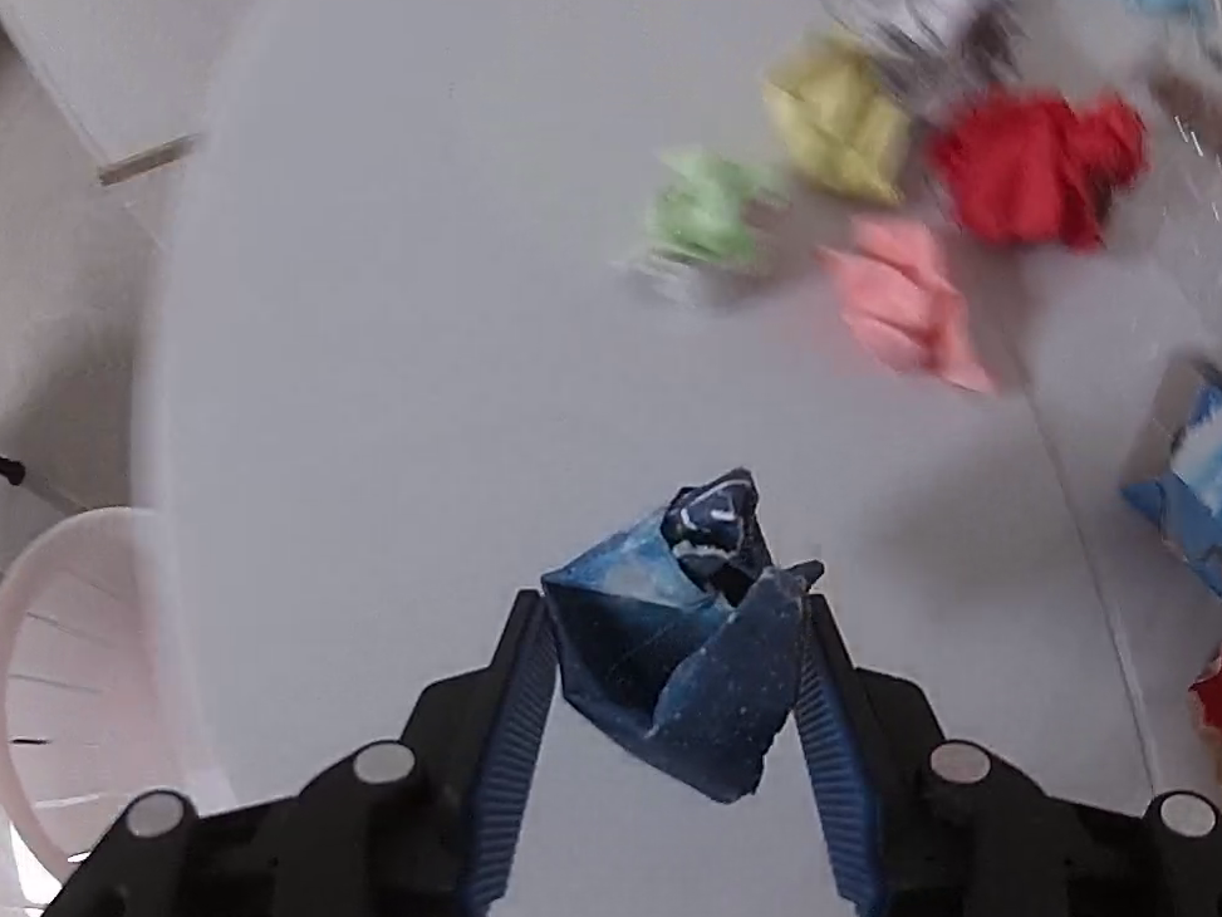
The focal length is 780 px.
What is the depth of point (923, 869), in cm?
6.3
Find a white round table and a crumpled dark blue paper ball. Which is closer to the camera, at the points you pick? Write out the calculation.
White round table: at (431, 249), depth ~ 21.2 cm
Crumpled dark blue paper ball: at (682, 626), depth ~ 10.2 cm
Compare the depths: 10.2 < 21.2
Answer: crumpled dark blue paper ball
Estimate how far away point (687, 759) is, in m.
0.100
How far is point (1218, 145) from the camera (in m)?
0.253
